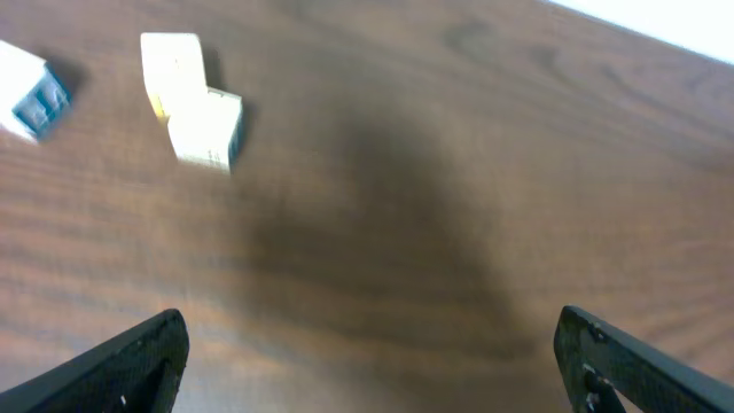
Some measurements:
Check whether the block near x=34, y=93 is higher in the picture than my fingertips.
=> yes
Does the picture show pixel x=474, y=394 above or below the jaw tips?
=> below
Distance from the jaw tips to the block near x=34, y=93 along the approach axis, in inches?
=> 4.4
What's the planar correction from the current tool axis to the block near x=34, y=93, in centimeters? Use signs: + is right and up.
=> -16.0, 4.6
